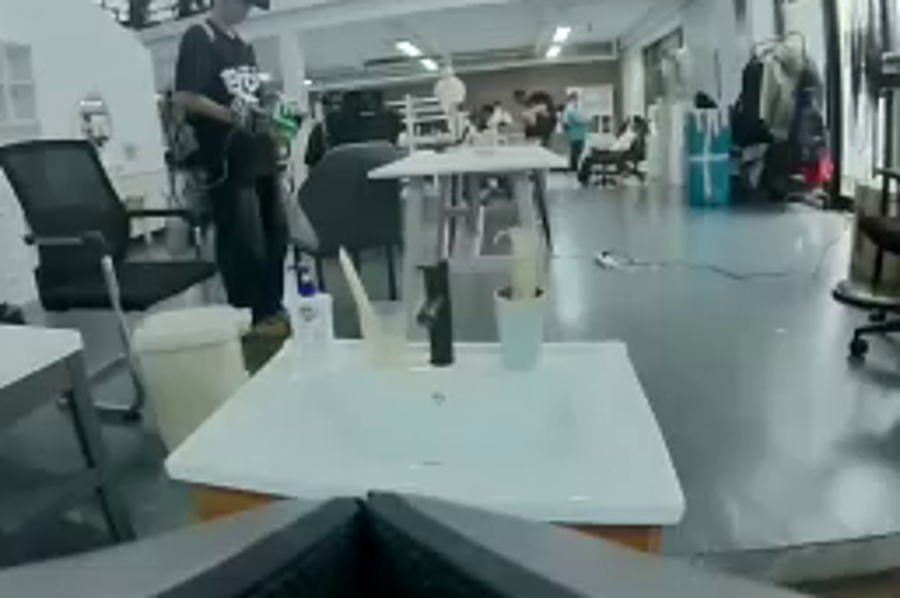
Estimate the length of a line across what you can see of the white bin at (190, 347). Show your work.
True size ≈ 26.0 cm
Edges: (149, 385), (243, 358)
Apparent size = sqrt((243 - 149)^2 + (385 - 358)^2) = 98 px
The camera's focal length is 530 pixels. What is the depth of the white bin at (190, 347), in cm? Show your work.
Distance from the camera = focal length * true size / apparent size = 530 * 26.0 / 98 = 140.6 cm
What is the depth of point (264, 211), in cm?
228.1
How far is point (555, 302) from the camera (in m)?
2.46
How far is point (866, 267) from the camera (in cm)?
209.3
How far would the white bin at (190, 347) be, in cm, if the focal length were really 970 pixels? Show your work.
Distance from the camera = focal length * true size / apparent size = 970 * 26.0 / 98 = 257.3 cm
